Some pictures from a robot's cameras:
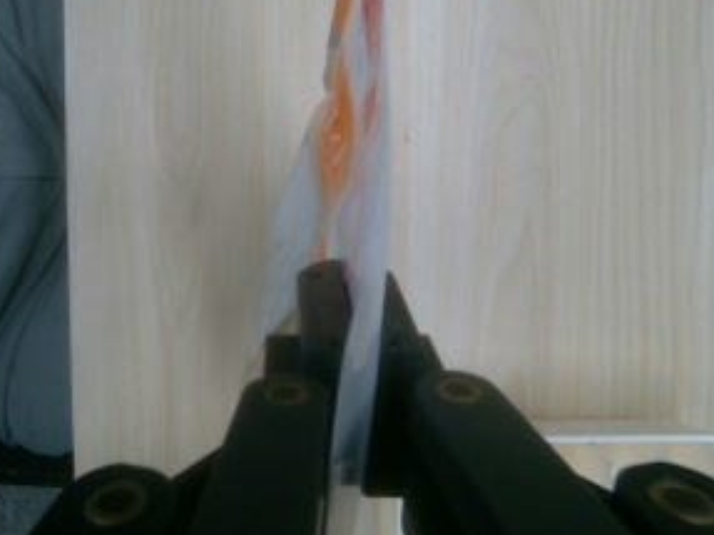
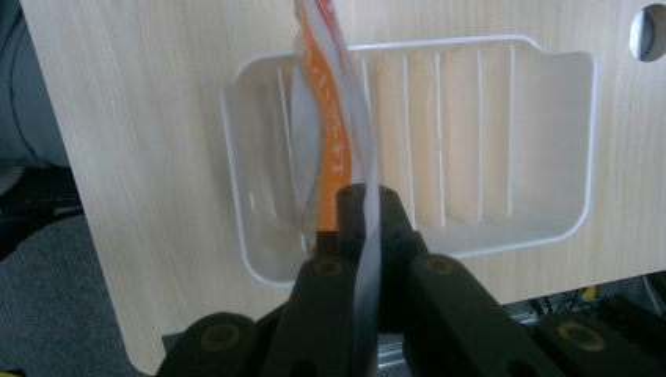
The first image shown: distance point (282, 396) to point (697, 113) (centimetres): 34.3
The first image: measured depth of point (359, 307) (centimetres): 8.9
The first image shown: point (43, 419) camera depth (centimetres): 34.4
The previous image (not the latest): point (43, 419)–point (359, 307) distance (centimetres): 34.6
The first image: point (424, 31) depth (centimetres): 30.5
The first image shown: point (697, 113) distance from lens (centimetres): 33.1
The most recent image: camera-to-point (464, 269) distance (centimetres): 7.1
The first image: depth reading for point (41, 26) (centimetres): 31.3
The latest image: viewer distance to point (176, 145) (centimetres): 26.8
